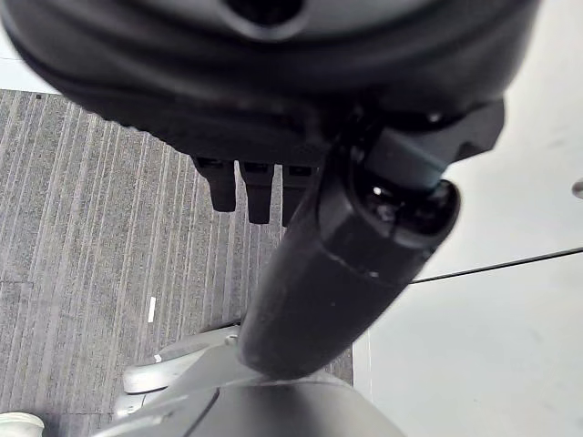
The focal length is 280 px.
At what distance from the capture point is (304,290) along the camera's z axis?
65 mm

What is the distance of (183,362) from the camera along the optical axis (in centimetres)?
29.1

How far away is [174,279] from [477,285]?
551 mm

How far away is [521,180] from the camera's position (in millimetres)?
220

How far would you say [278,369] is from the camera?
8.9cm

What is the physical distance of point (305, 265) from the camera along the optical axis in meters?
0.061

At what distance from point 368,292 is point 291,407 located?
58mm

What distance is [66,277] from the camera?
558 millimetres

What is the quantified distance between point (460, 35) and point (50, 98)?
2.949 feet

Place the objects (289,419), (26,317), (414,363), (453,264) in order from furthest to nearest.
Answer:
1. (26,317)
2. (414,363)
3. (453,264)
4. (289,419)

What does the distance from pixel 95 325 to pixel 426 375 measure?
60.2cm

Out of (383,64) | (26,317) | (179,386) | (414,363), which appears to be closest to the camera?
(383,64)

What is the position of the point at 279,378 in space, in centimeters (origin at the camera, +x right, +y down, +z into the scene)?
(-0.8, 5.0, 9.4)

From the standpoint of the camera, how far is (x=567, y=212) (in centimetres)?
18.3

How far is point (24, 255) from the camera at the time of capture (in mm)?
552

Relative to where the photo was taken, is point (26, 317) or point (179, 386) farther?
point (26, 317)

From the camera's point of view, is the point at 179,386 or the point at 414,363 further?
the point at 414,363

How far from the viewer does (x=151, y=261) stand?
0.592 metres

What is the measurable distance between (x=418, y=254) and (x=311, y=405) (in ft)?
0.245

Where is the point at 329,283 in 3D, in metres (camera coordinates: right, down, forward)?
(0.006, 0.012, 0.061)

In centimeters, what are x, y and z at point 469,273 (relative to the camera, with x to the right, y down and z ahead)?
(16.5, 4.4, 27.5)

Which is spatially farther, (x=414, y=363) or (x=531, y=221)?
(x=414, y=363)
